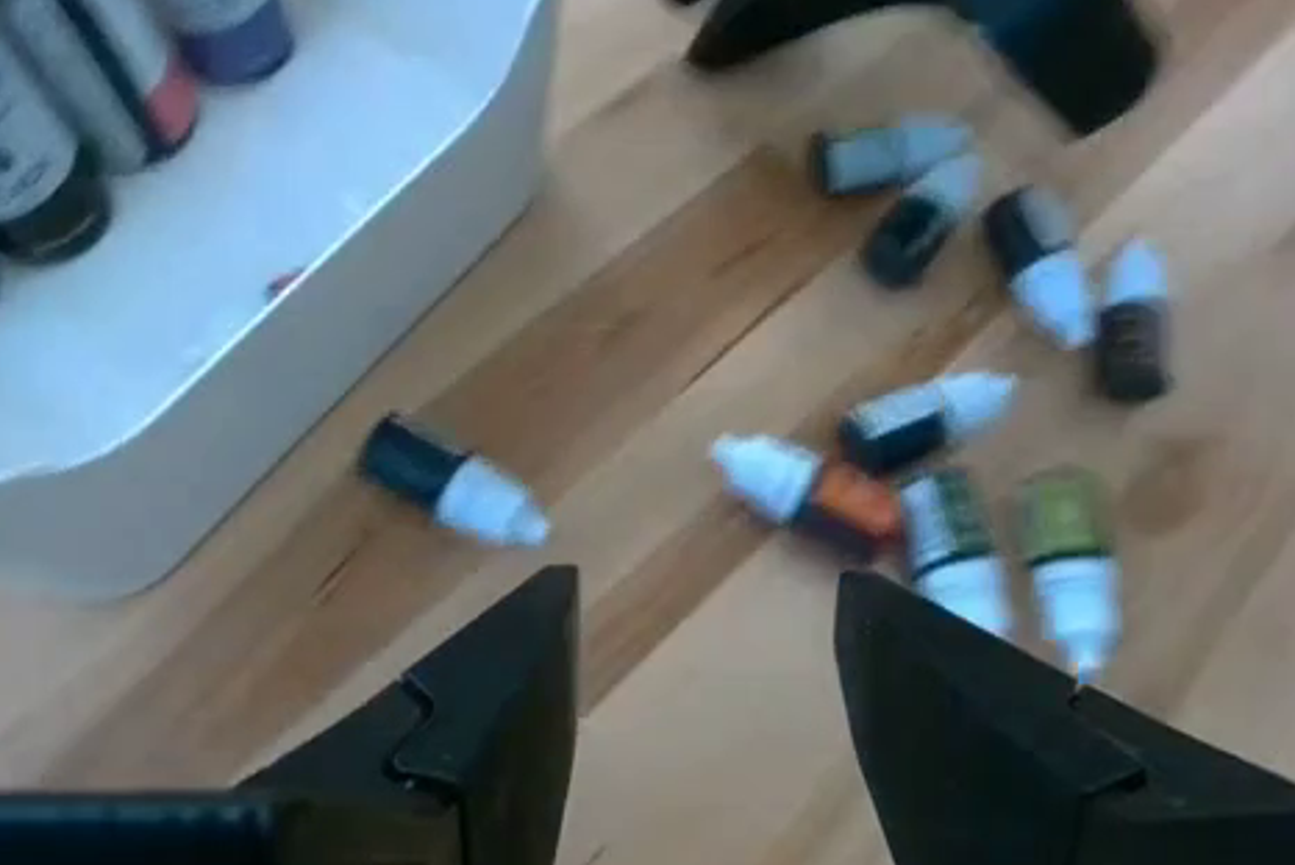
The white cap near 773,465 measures 2 cm across.
